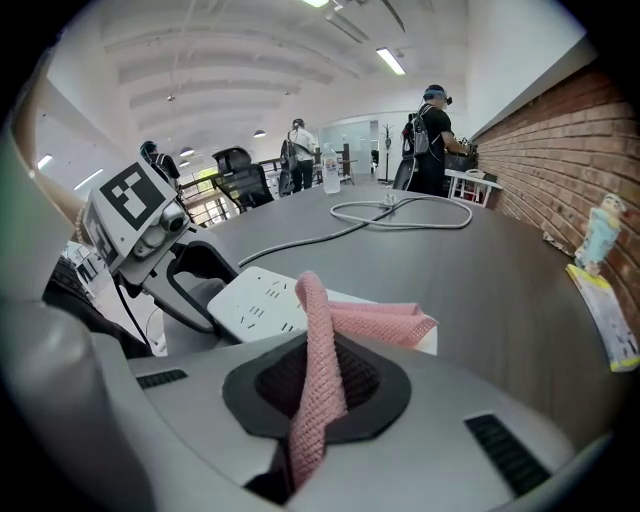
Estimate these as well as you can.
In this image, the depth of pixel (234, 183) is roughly 107cm.
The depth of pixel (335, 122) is 421cm.
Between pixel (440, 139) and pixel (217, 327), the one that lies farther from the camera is pixel (440, 139).
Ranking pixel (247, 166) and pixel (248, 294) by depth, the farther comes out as pixel (247, 166).
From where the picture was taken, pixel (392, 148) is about 381cm away.
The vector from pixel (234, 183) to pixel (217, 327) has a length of 129cm.
